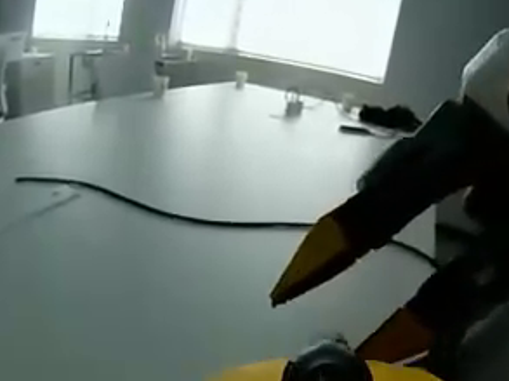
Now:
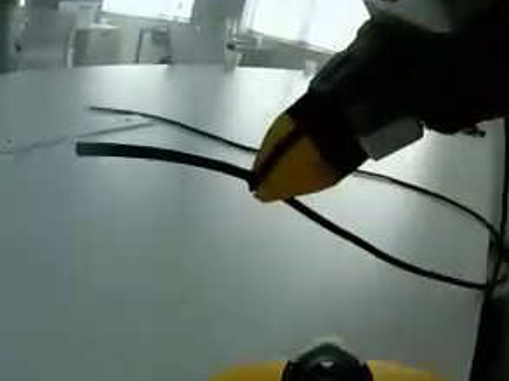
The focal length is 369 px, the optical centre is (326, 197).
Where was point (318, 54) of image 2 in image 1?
[249, 61]
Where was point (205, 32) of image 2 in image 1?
[135, 51]
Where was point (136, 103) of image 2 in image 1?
[69, 164]
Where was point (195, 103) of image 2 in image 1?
[128, 152]
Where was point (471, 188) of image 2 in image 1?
hidden
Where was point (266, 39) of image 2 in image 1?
[196, 50]
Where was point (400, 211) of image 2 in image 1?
hidden
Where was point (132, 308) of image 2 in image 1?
out of view
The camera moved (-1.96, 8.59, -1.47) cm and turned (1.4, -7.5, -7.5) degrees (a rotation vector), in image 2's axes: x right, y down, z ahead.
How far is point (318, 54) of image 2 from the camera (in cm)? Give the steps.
In image 1: (249, 61)
Lens distortion: too large to triangulate
Estimated depth ~ 271.5 cm
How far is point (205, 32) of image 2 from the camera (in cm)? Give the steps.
In image 1: (135, 51)
Lens distortion: too large to triangulate
Estimated depth ~ 155.0 cm
